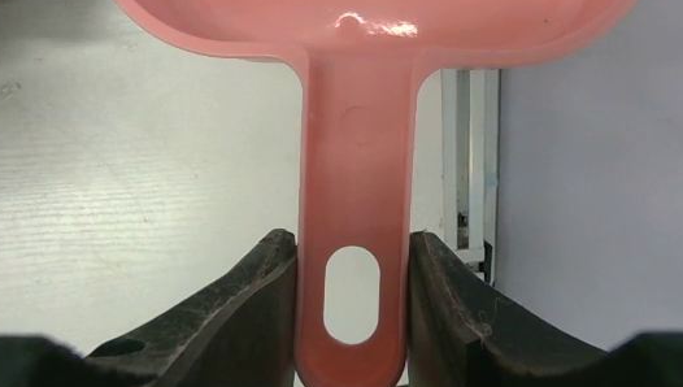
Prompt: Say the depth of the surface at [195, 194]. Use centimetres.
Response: 32.8

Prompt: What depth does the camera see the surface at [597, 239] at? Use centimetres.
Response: 37.0

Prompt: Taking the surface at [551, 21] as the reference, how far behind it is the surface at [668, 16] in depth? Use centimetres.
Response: 19.1

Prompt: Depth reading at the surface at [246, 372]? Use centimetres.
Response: 8.6

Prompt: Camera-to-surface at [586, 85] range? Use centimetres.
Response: 34.4

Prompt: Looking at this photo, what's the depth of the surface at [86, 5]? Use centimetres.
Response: 29.3

